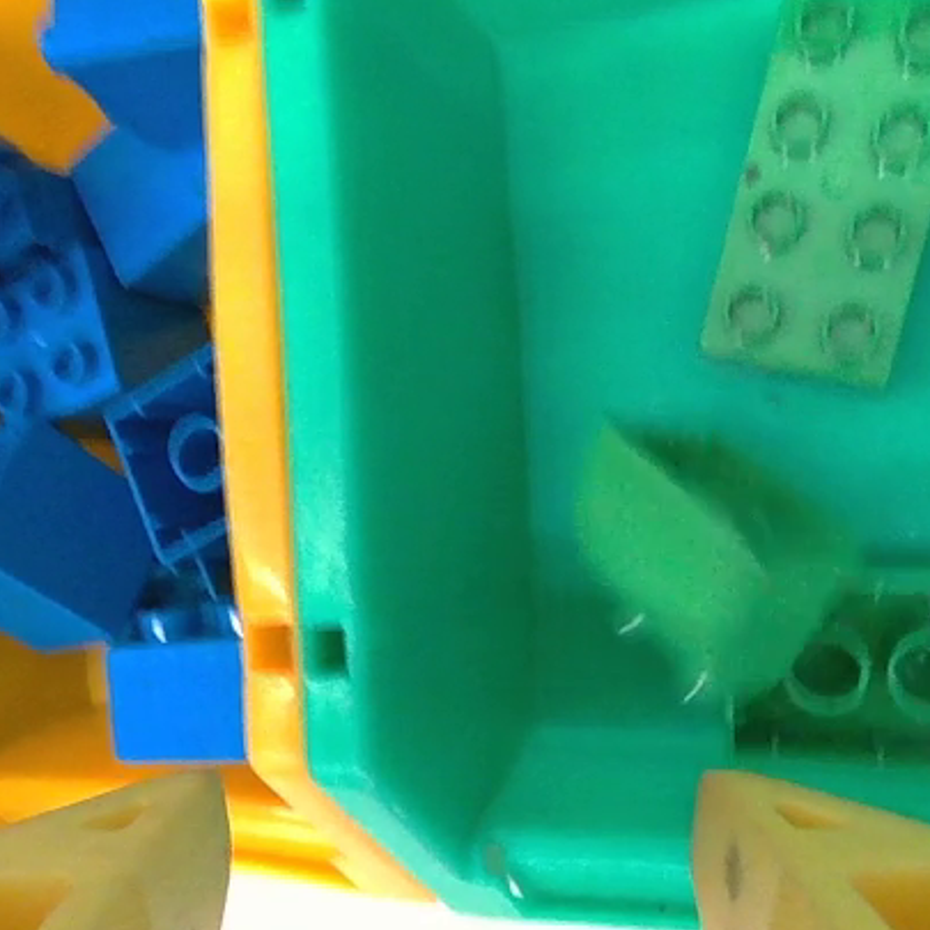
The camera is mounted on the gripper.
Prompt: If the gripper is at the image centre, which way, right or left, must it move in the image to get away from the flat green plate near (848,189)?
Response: Left.

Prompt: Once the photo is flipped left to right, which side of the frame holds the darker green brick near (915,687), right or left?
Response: Left.

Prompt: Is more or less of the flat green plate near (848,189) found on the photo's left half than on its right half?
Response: Less.

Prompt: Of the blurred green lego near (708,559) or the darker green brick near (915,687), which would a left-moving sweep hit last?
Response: The blurred green lego.

